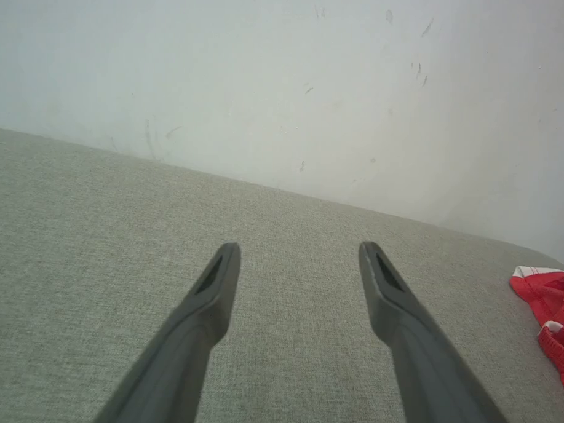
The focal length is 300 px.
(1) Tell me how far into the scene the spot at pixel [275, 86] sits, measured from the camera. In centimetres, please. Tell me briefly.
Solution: Estimated at 47.7 cm.
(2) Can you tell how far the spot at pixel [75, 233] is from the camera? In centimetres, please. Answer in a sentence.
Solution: It's roughly 24.0 cm from the lens.
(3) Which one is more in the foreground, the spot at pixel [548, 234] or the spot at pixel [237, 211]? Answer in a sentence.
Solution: The spot at pixel [237, 211] is the nearer one.
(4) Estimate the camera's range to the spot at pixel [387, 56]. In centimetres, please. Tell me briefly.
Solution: Around 45.3 cm.
